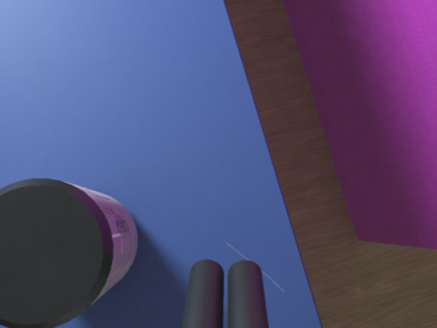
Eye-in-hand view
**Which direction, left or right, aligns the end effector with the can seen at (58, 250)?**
Left

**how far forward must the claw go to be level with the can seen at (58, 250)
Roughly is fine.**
0.09 metres

